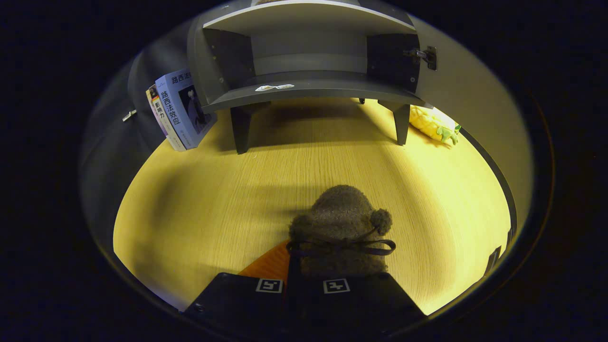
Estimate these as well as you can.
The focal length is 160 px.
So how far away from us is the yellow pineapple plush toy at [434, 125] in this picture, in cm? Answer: I'd say 25.3 centimetres.
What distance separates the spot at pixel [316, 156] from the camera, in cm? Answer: Around 27.1 centimetres.
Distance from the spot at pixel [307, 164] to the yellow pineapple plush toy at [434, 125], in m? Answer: About 0.317 metres.
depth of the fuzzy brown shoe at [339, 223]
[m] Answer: Approximately 0.116 metres.
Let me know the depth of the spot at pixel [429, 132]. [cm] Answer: 28.4 centimetres, roughly.
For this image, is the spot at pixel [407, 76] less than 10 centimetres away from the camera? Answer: no
